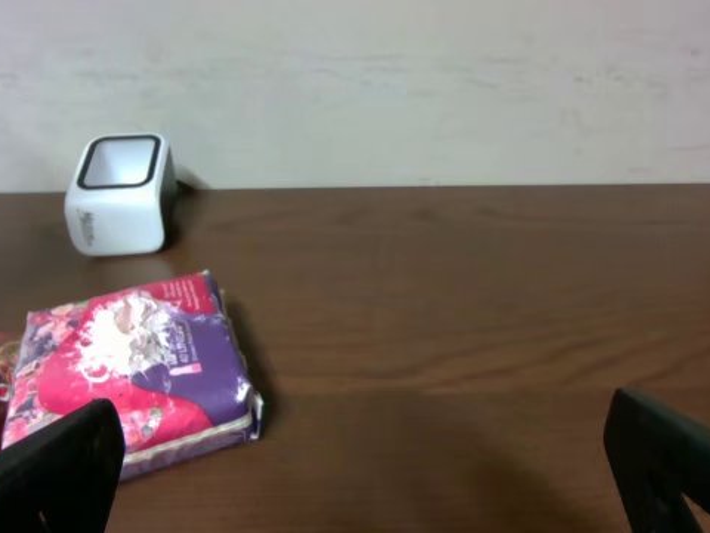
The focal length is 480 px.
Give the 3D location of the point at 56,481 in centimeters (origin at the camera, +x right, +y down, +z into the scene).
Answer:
(-4.6, 3.3, 7.3)

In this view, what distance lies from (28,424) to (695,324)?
44.7 centimetres

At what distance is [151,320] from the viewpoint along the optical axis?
11.43 inches

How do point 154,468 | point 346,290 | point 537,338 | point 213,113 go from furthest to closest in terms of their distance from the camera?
point 213,113 > point 346,290 > point 537,338 > point 154,468

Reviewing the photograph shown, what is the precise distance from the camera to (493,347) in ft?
1.158

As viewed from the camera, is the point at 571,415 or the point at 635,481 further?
the point at 571,415

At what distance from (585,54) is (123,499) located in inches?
23.60

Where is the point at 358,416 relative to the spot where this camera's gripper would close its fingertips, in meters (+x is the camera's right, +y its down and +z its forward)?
(0.003, 0.060, 0.206)

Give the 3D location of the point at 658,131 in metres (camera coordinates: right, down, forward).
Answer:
(0.372, -0.166, 0.582)

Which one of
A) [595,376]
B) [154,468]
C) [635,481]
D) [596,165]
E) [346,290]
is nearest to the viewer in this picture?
[635,481]

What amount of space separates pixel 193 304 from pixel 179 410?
8.2cm

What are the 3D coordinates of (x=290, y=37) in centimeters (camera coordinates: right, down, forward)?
(-7.1, -25.1, 52.5)

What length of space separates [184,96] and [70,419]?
54.3cm

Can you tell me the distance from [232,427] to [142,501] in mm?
61

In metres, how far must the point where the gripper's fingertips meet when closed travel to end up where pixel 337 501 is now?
0.182

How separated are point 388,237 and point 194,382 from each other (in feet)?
0.938

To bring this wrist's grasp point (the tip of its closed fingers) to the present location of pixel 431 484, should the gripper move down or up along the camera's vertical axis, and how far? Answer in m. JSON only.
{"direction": "down", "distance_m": 0.084}

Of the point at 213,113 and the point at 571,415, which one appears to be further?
the point at 213,113

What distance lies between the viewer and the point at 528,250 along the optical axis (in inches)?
18.53

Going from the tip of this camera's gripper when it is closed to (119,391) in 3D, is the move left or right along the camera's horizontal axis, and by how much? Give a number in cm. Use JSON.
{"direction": "left", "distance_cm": 11.9}

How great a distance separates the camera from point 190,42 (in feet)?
1.723

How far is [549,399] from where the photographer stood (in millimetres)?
311

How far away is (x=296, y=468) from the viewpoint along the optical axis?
0.887 feet

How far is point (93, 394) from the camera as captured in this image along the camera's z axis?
0.786ft

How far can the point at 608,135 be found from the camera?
1.918ft

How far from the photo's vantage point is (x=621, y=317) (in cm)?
38.0
